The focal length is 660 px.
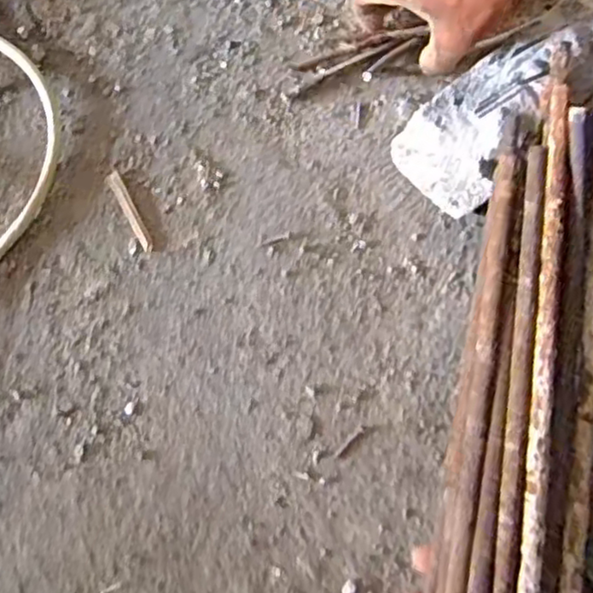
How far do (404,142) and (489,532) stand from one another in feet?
0.809

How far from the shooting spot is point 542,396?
0.390 meters

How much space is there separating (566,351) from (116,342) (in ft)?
0.879

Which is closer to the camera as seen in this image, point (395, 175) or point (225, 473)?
point (225, 473)

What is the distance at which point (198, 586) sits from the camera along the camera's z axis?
412 millimetres

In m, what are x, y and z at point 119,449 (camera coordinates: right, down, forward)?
(-0.114, 0.093, 0.422)

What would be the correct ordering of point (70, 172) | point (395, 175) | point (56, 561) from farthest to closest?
1. point (395, 175)
2. point (70, 172)
3. point (56, 561)

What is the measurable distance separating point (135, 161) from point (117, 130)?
2.8 cm

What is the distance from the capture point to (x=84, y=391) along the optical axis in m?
0.427

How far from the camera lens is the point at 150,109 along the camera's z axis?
0.469 metres

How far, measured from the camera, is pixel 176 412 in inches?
17.10

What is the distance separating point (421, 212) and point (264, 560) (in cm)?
25.5

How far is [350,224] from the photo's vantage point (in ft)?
1.578

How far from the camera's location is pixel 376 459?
1.490ft

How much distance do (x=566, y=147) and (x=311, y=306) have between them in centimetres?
18.5

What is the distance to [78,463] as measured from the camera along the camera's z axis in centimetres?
41.3

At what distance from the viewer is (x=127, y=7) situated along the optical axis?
1.590 feet

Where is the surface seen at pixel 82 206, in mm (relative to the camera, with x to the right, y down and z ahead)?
(-153, -65, 447)

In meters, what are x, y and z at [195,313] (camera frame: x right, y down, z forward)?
(-0.071, 0.009, 0.448)

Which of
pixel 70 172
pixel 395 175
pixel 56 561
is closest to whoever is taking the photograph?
pixel 56 561

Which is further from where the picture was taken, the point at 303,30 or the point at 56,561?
the point at 303,30

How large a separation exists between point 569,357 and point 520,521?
0.089 m

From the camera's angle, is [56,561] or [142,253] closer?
[56,561]
